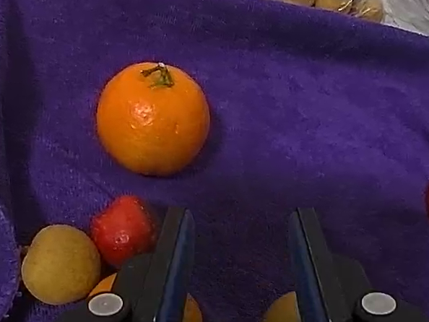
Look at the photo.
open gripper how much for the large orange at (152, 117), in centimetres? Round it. My estimate is 4 centimetres.
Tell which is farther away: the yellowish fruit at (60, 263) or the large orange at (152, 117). The farther one is the large orange.
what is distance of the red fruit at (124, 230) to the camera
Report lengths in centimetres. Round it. Its depth is about 13 centimetres.
